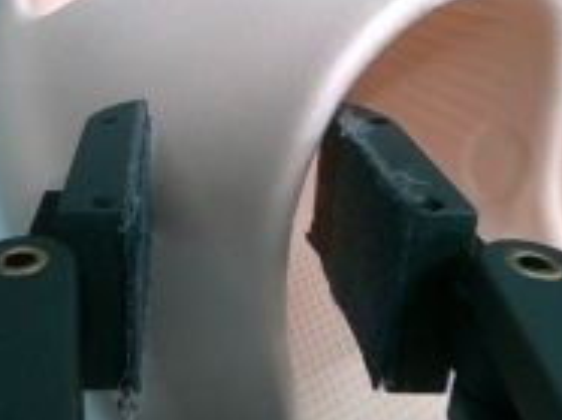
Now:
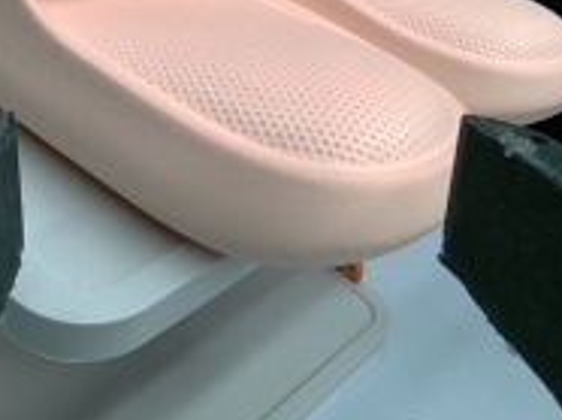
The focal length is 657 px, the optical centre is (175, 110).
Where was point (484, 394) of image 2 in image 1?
out of view
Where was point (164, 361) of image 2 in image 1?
out of view
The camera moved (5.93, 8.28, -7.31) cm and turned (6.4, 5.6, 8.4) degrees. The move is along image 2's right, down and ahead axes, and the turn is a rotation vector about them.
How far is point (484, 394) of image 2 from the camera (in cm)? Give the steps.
In image 1: out of view, so can't triangulate
Estimated depth: about 33.8 cm
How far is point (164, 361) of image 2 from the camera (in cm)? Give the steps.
In image 1: out of view, so can't triangulate
Estimated depth: about 31.2 cm
